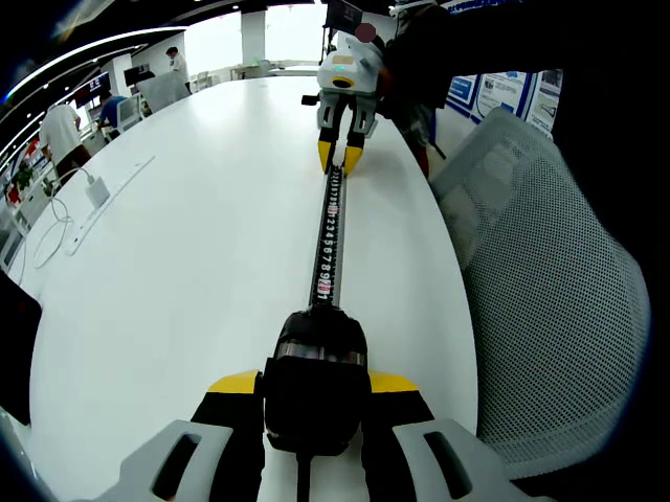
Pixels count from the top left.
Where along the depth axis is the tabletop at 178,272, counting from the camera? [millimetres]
approx. 198 millimetres
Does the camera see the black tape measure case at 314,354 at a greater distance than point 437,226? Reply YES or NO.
NO
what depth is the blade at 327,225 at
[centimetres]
approx. 23.5 centimetres
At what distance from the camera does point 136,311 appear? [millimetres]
approx. 166 millimetres
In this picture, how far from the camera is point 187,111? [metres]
approx. 0.623 metres
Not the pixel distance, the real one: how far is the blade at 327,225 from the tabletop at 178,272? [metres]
approx. 0.167 metres
